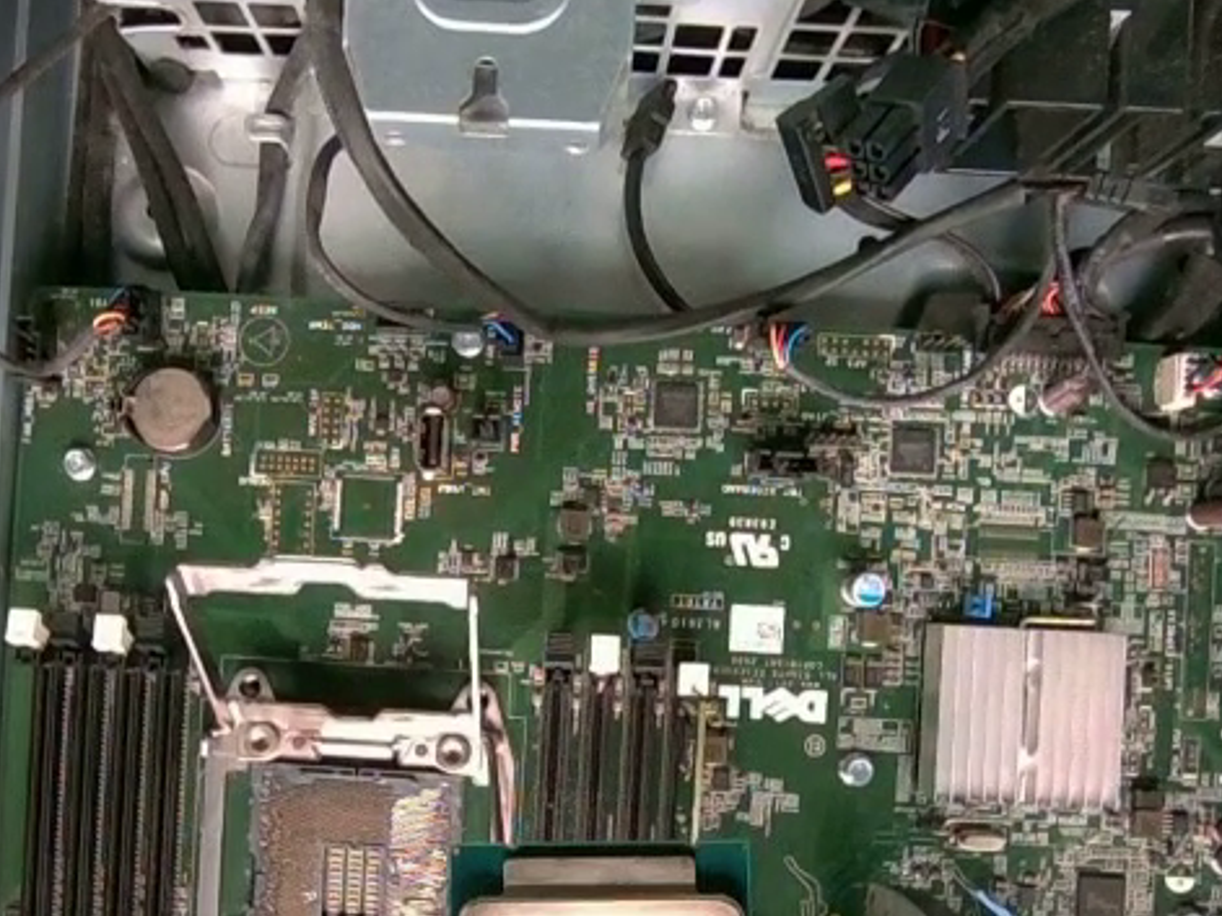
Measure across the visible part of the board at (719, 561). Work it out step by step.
Real span ≈ 27.6 cm
Edge pixels: (208, 295), (1206, 815)
Span in pixels = √((1206 - 208)² + (815 - 295)²) = 1125 px
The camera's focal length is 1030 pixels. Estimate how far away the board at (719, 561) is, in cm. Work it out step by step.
Distance = focal length × real span / span in pixels = 1030 × 27.6 / 1125 = 25.3 cm
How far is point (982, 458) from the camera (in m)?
0.25
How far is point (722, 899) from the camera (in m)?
0.15
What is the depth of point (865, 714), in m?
0.25
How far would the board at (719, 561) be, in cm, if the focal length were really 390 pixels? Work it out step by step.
Distance = focal length × real span / span in pixels = 390 × 27.6 / 1125 = 9.6 cm
